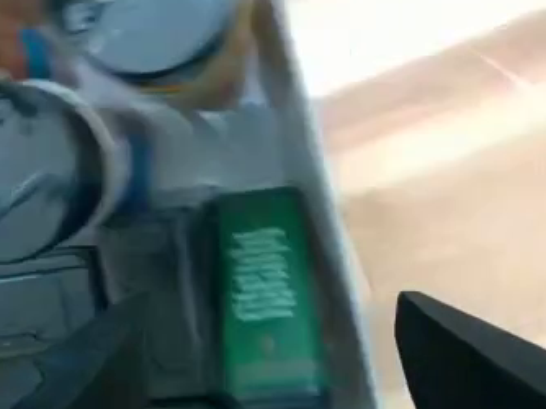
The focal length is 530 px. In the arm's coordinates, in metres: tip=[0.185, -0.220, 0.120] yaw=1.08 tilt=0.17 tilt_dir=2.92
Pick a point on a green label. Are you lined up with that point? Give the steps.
Green label: pixel (268, 306)
Going straight down, the gripper lands at: (265, 256)
Error right in the image ~ 0.002 m
Error up in the image ~ -0.014 m
Image right, in the arm's axes = (cos(yaw), sin(yaw)) = (cos(1.08), sin(1.08)) = (0.471, 0.882)
Image up, in the arm's axes = (-sin(yaw), cos(yaw)) = (-0.882, 0.471)
Move = error right * image right + error up * image up = 0.002 * (0.471, 0.882) + (-0.014) * (-0.882, 0.471) = (0.013, -0.005) m
Goal = tip + move = (0.185, -0.220) + (0.013, -0.005) = (0.198, -0.225) m
Length of the move = sqrt(0.013**2 + (-0.005)**2) = 0.014 m
Lined up (within 0.02 m)? 0.014 < 0.02, so yes
